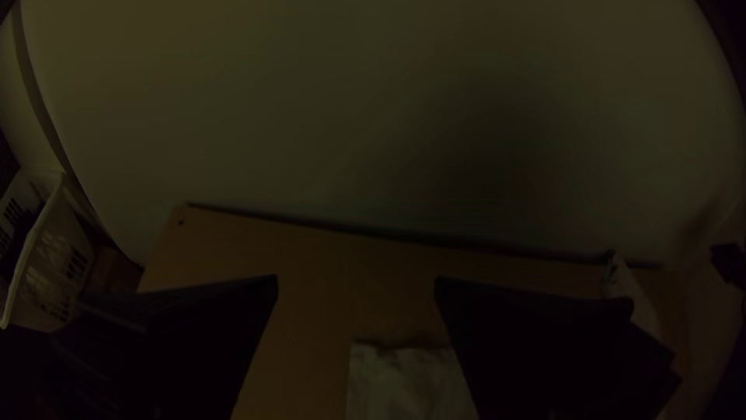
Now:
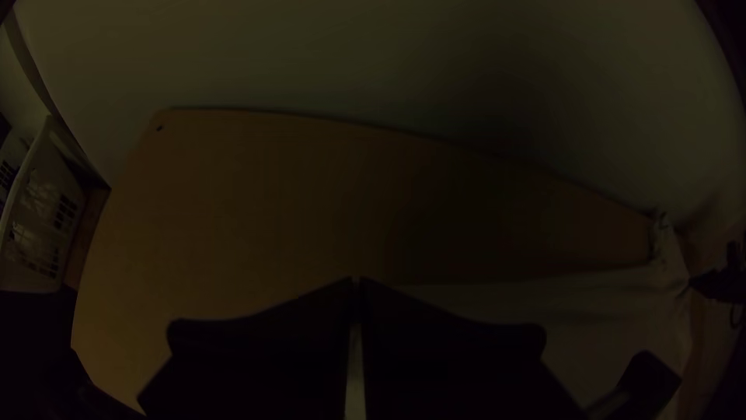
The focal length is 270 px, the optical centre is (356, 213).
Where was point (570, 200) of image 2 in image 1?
[508, 271]
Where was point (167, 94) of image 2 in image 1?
[183, 191]
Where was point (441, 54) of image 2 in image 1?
[391, 178]
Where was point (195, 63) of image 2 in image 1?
[207, 173]
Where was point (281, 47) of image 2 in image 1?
[274, 172]
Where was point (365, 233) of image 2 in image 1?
[337, 312]
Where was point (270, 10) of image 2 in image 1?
[264, 146]
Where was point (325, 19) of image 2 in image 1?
[306, 155]
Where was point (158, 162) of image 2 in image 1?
[183, 252]
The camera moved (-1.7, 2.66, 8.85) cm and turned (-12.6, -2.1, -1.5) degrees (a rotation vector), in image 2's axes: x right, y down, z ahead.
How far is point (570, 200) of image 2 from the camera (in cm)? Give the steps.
In image 1: (508, 271)
Lens distortion: too large to triangulate
Estimated depth: about 21.1 cm
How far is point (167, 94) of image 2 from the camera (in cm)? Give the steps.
In image 1: (183, 191)
Lens distortion: too large to triangulate
Estimated depth: about 22.3 cm
